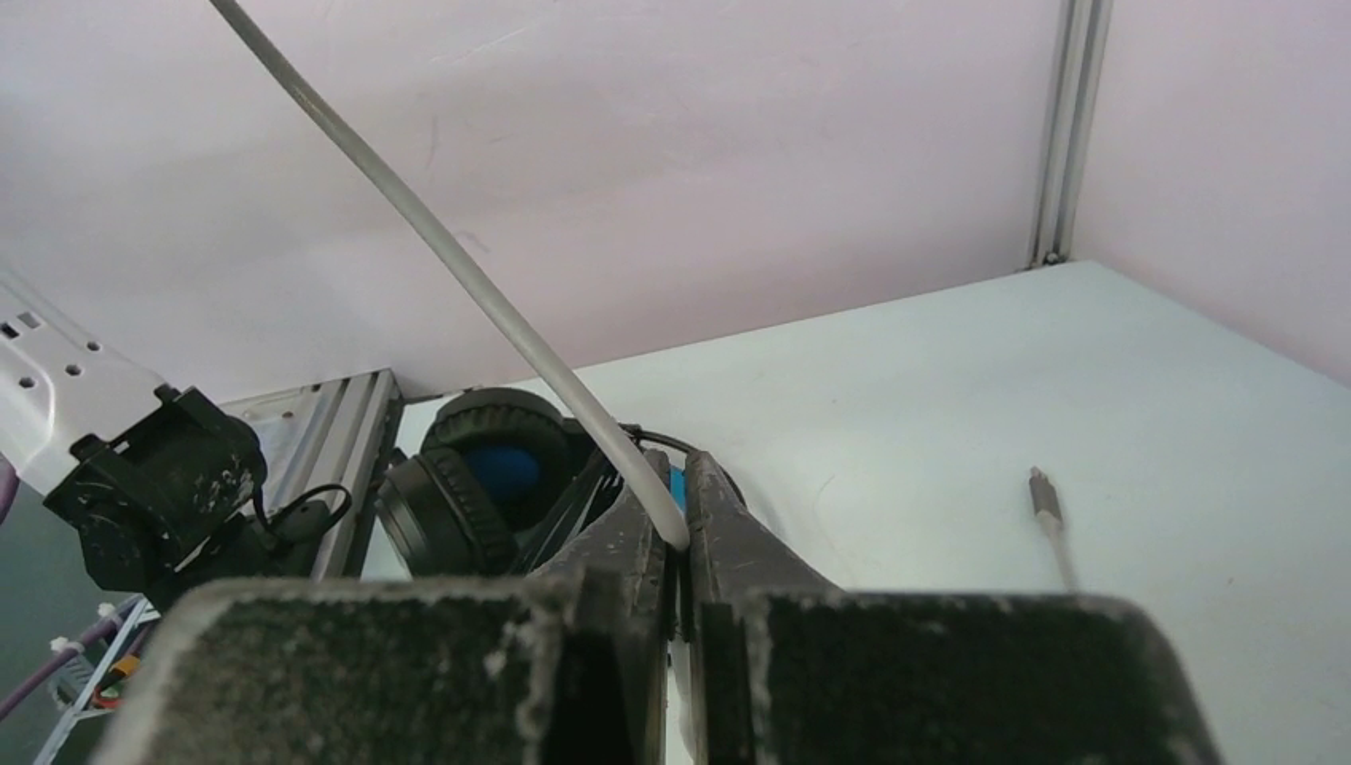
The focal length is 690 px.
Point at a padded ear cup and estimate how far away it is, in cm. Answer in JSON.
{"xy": [448, 529], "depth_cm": 36.5}
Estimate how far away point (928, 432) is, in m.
0.504
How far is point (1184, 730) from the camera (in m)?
0.030
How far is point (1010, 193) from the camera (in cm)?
73.5
